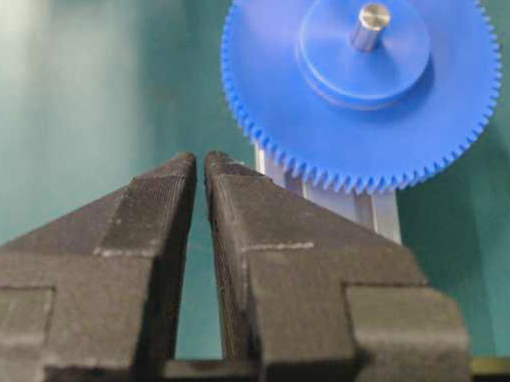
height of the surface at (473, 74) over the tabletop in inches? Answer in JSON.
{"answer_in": 2.1}
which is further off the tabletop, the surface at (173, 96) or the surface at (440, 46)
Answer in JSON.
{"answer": "surface at (440, 46)"}
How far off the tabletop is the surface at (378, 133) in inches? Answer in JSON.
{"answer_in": 2.0}
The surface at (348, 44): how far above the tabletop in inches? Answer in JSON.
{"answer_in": 2.4}
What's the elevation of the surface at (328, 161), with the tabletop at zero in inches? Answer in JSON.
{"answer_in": 2.0}
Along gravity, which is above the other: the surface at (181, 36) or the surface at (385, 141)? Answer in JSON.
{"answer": "surface at (385, 141)"}
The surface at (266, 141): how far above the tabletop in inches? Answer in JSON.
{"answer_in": 1.9}
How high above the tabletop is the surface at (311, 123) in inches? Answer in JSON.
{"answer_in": 2.0}
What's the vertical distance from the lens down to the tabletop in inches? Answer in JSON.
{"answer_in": 11.7}
